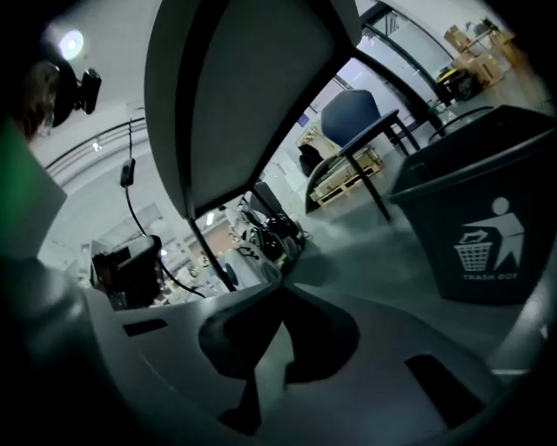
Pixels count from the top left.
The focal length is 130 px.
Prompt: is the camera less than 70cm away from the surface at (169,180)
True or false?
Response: True.

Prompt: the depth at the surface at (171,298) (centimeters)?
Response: 122.0cm.

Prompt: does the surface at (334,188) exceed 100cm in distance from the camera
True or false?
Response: True.

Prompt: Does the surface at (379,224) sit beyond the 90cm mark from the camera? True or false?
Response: False.

